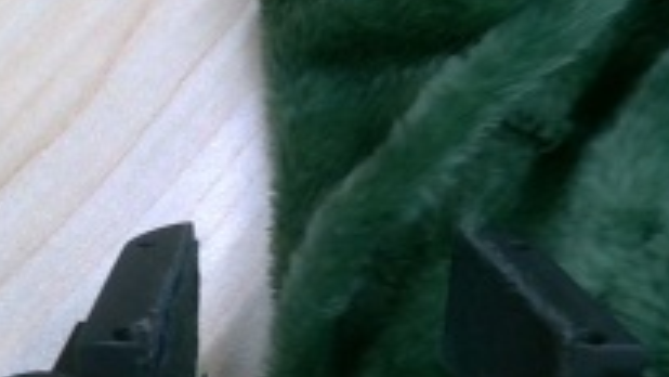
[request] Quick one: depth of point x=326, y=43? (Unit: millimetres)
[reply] About 132 mm.
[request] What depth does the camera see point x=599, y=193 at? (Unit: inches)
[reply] About 4.3 in.
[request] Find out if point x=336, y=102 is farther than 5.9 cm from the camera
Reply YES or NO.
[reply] YES
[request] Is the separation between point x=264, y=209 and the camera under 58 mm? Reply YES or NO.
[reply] NO
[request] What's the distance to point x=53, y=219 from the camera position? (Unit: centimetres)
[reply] 12.9 cm.
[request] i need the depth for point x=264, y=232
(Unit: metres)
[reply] 0.133 m from the camera.
